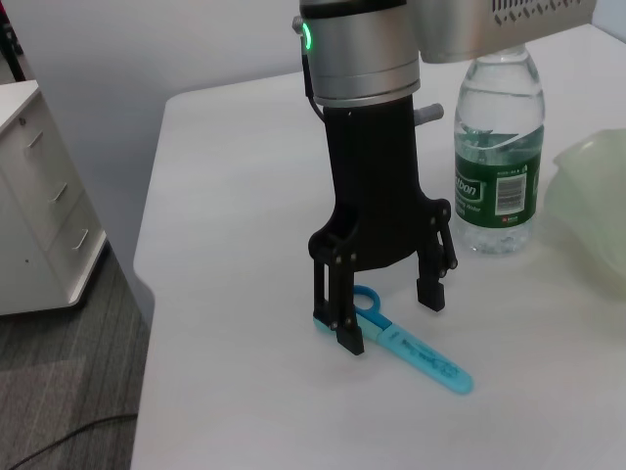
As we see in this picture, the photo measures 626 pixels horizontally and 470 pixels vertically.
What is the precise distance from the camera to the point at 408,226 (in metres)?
0.355

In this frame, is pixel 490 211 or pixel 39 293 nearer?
pixel 490 211

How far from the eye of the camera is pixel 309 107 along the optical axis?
2.392 ft

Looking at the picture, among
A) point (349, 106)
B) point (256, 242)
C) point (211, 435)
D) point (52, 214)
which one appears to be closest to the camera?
point (349, 106)

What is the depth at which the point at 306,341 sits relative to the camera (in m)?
0.410

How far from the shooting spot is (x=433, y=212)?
1.199 feet

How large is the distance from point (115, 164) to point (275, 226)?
17.54 inches

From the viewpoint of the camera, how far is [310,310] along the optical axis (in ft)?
1.421

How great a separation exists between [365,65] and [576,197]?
8.94 inches

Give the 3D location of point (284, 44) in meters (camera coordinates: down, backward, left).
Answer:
(-0.263, -0.815, 0.048)

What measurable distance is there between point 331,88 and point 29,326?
159.4 cm

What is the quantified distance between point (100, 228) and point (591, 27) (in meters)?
1.532

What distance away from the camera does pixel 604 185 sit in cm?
46.4

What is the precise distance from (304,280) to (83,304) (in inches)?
55.19

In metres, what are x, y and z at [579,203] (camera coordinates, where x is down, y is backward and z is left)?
(-0.025, -0.443, -0.193)

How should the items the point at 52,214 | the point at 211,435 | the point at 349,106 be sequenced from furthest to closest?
the point at 52,214 > the point at 211,435 > the point at 349,106

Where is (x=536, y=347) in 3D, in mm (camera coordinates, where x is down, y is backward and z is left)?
(70, -379, -138)

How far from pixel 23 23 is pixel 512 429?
2.407ft

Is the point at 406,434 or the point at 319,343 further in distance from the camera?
the point at 319,343

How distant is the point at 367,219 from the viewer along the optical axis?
341 millimetres

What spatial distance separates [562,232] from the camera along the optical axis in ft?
1.532

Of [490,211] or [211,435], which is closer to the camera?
[211,435]

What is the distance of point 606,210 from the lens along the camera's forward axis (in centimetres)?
45.8
